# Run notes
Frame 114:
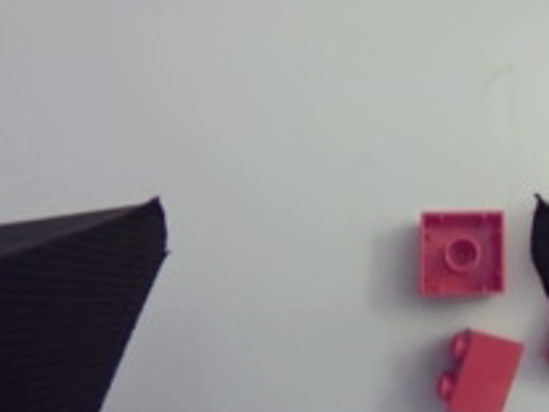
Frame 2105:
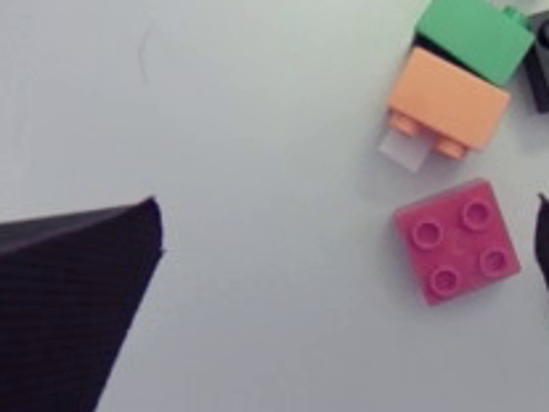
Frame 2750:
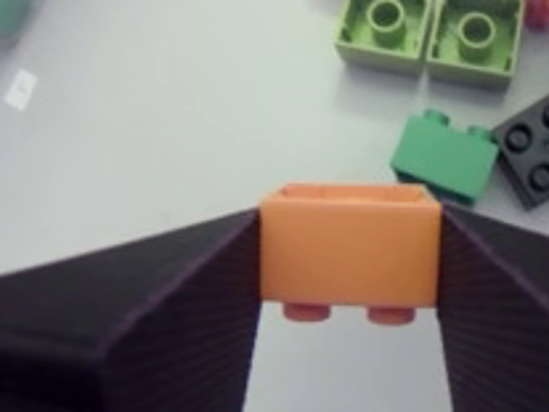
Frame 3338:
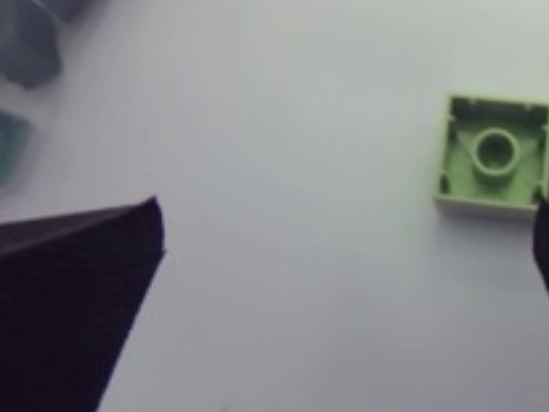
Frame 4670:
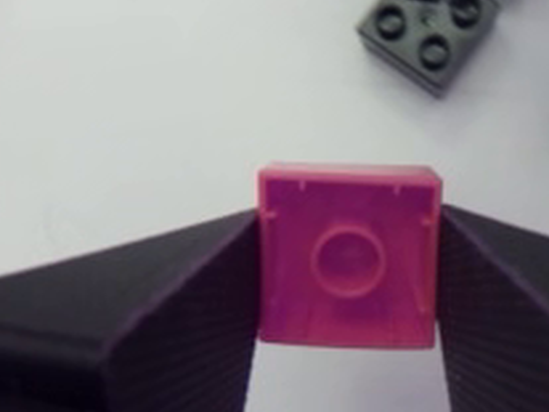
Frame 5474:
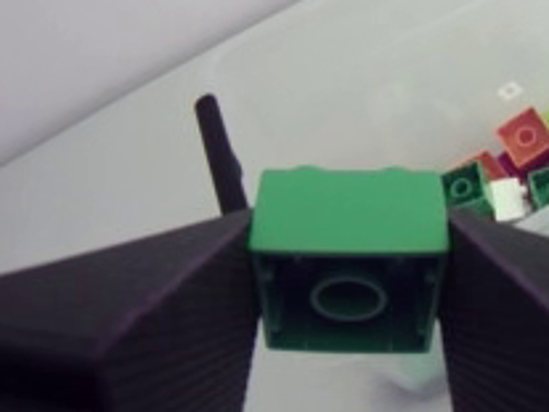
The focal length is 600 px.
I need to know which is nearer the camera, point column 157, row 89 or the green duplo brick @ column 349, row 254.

The green duplo brick @ column 349, row 254

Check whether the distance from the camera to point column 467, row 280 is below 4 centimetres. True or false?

False

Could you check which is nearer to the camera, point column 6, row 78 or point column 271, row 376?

Point column 271, row 376

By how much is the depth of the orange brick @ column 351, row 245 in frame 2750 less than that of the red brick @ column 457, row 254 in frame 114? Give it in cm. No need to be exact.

12 centimetres

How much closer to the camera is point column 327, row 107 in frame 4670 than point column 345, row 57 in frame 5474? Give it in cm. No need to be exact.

14 centimetres

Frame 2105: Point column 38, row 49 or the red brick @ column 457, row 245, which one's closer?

The red brick @ column 457, row 245

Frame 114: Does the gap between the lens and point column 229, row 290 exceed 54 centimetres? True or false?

False

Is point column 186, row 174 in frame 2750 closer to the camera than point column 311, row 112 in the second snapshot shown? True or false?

False

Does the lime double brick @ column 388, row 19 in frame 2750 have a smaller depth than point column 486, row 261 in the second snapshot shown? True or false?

False

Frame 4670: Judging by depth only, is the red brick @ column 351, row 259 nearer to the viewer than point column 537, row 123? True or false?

True

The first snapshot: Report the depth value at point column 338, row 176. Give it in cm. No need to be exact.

25 centimetres

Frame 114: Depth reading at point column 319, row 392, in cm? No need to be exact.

24 centimetres

